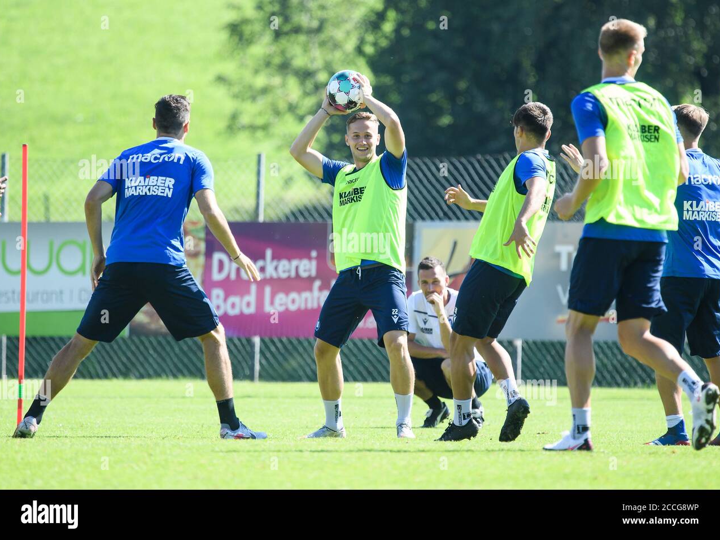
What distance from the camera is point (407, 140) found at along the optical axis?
74.5 ft

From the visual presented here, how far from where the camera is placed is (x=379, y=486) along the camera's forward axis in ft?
14.2

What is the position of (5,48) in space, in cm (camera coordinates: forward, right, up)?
(5315, -1944, 1212)

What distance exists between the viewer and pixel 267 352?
46.4 ft

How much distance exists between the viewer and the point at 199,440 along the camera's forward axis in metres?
6.18

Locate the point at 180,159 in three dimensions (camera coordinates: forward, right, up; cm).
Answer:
(636, -118, 72)

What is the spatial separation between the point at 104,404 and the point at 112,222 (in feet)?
14.5

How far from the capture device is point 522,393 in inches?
471

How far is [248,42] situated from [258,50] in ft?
56.3

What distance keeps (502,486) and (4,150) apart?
39.5m

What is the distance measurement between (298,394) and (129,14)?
53930 mm

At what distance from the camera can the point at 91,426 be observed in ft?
24.6

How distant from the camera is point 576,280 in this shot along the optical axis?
5133 millimetres

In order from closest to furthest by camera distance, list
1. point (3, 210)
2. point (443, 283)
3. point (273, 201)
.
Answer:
point (443, 283) → point (3, 210) → point (273, 201)

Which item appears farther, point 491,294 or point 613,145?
point 491,294

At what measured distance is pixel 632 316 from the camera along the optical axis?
204 inches

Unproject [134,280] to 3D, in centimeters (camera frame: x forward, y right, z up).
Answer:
(627, -146, -7)

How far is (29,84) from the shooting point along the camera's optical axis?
50308mm

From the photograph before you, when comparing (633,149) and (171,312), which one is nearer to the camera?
(633,149)

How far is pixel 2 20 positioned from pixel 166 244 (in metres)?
56.0

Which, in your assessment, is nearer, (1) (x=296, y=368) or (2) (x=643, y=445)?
(2) (x=643, y=445)

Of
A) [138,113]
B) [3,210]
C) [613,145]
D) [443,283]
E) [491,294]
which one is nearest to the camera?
[613,145]

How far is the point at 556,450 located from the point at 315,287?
25.8ft
